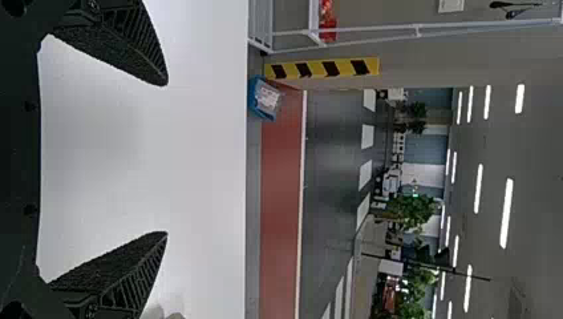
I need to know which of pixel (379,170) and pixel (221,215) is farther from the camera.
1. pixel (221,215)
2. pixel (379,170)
2. pixel (379,170)
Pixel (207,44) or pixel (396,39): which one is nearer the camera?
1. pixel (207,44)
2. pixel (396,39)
1. pixel (207,44)
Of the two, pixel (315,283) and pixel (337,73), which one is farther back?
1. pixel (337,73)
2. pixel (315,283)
2. pixel (315,283)
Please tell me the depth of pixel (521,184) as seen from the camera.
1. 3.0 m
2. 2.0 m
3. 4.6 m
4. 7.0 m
3. 4.6 m
